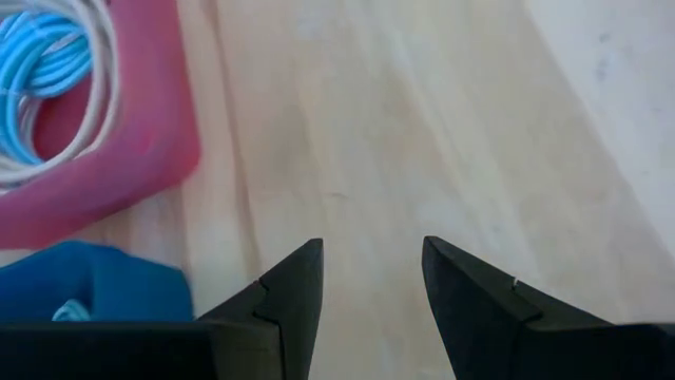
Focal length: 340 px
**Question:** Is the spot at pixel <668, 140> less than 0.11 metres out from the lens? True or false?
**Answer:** false

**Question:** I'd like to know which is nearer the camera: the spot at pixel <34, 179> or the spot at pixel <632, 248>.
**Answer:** the spot at pixel <632, 248>

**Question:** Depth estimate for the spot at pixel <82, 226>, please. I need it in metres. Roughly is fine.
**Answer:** 0.24 metres

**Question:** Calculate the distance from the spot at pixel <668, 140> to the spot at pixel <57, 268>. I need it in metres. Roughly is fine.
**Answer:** 0.30 metres

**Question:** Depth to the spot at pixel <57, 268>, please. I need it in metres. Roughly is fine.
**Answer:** 0.18 metres

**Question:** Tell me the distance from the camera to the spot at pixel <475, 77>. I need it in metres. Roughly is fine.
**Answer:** 0.19 metres

